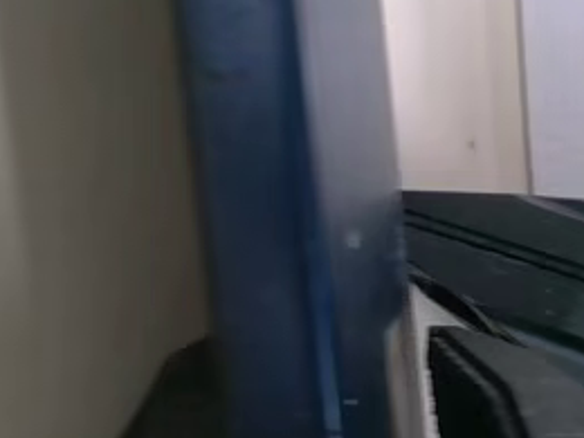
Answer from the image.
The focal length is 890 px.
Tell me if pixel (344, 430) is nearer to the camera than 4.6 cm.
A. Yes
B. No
B. No
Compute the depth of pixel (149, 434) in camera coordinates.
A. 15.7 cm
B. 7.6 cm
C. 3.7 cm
B. 7.6 cm
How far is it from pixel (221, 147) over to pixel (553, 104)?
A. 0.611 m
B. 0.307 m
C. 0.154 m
C. 0.154 m
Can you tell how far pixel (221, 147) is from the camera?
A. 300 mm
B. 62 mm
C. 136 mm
B. 62 mm
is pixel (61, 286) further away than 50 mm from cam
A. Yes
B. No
A. Yes
